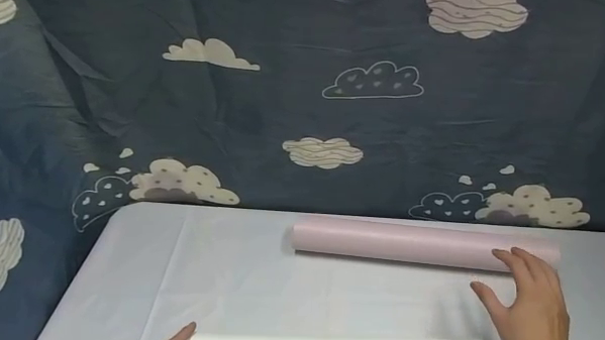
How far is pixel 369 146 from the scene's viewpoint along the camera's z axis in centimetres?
76.2

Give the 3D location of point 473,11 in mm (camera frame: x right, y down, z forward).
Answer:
(201, -208, 567)

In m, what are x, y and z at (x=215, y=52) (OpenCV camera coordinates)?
(-0.112, -0.173, 0.680)

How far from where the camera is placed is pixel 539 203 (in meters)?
0.777

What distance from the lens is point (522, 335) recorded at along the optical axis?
497 millimetres

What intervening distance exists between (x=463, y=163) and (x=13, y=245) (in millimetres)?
643

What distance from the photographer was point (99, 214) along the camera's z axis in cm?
91.1

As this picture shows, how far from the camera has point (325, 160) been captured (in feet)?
2.572

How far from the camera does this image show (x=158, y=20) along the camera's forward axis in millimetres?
666

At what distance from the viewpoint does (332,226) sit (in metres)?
0.799

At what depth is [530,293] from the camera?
1.697 ft

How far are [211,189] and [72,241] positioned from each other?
234mm

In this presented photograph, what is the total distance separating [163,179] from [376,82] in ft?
1.444

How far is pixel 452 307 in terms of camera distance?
69.0 cm

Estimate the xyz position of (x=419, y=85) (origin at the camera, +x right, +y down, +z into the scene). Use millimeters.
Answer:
(161, -129, 663)
